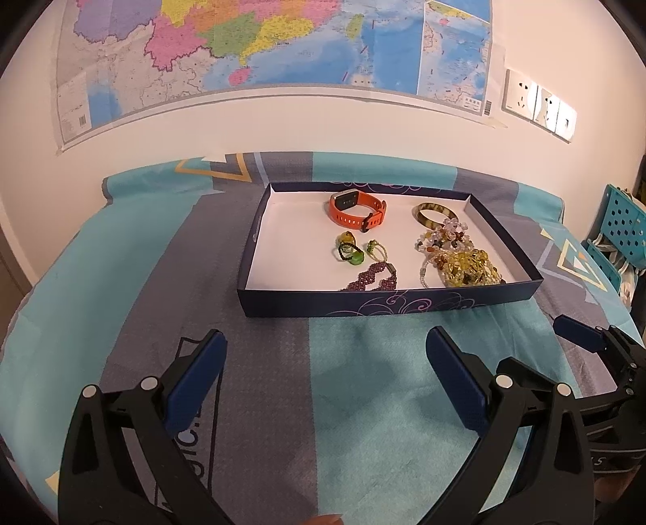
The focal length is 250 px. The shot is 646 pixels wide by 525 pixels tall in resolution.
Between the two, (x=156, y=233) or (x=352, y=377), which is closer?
(x=352, y=377)

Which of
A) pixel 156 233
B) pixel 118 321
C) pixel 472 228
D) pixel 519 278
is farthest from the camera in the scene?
pixel 472 228

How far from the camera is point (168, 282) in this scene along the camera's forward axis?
0.204 meters

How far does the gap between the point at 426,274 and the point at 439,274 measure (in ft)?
0.047

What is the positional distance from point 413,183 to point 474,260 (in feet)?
0.668

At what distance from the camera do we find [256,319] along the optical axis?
0.608ft

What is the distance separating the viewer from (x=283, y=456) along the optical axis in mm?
110

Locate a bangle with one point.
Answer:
(435, 213)

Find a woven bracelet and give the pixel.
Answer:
[372, 279]

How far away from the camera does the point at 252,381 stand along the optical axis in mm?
147

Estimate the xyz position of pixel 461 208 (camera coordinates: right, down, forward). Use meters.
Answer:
(0.207, -0.078, 0.332)

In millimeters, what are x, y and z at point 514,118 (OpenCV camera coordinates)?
(362, -272, 311)

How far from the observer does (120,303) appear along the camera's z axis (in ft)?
0.579

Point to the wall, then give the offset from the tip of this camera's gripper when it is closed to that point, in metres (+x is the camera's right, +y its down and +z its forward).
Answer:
[283,121], offset (-0.065, -0.250, 0.210)

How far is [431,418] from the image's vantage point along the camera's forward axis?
128mm

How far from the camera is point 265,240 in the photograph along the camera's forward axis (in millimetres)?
259

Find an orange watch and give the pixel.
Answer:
(357, 210)

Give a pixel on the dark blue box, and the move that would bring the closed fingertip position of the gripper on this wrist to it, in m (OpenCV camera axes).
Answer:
[388,301], offset (0.048, -0.004, 0.050)

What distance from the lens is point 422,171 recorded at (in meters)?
0.377

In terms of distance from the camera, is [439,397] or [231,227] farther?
[231,227]

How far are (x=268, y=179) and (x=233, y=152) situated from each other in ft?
0.260

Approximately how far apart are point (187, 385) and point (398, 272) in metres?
0.203
